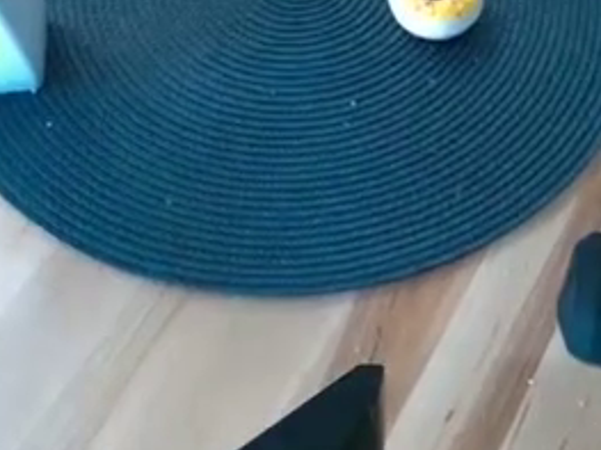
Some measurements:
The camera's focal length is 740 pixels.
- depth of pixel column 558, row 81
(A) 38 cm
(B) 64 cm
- A
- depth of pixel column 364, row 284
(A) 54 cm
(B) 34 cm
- B
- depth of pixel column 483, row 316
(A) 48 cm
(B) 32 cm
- B
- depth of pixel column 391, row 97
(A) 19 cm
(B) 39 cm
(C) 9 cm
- B
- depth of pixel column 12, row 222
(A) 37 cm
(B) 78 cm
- A
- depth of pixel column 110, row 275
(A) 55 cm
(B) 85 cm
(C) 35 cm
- C
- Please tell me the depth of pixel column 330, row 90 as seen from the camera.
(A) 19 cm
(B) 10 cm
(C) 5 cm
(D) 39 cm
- D
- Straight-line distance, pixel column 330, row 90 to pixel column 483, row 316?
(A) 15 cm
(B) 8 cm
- A
